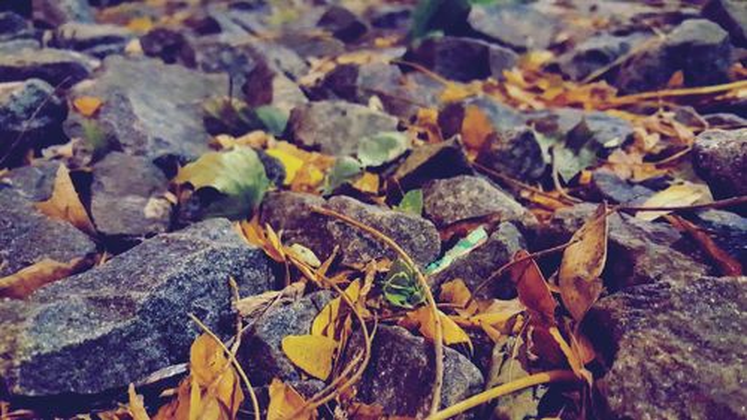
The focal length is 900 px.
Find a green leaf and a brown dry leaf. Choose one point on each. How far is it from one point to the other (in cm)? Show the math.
Green leaf: pixel (229, 180), depth ≈ 42.3 cm
Brown dry leaf: pixel (584, 265), depth ≈ 36.2 cm
Difference across the image ≈ 15.7 cm
Depth difference = 42.3 - 36.2 = 6.1 cm
Distance = √(difference across the image² + depth difference²) = √(15.7² + 6.1²) = 16.8 cm
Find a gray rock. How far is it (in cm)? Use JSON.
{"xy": [153, 106], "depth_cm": 53.0}
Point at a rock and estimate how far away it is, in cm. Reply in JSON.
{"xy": [628, 248], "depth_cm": 36.2}
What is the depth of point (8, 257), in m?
0.387
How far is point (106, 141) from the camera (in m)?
0.485
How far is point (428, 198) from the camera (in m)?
0.430
